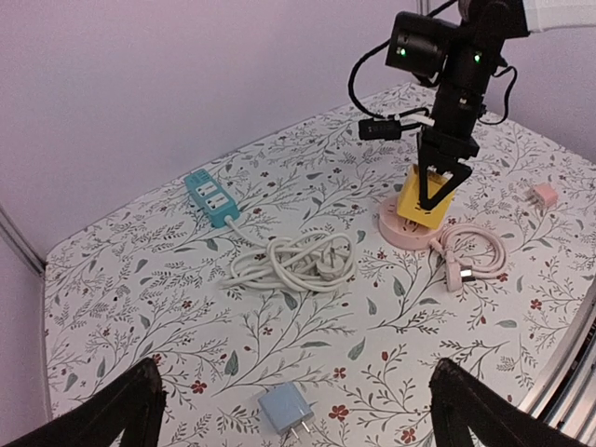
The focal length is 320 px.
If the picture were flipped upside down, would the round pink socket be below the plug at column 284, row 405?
Yes

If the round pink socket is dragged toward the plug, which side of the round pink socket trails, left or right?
Right

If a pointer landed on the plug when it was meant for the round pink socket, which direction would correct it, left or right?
Right

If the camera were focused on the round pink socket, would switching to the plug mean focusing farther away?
No

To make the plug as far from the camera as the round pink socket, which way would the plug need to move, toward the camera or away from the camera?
Away from the camera

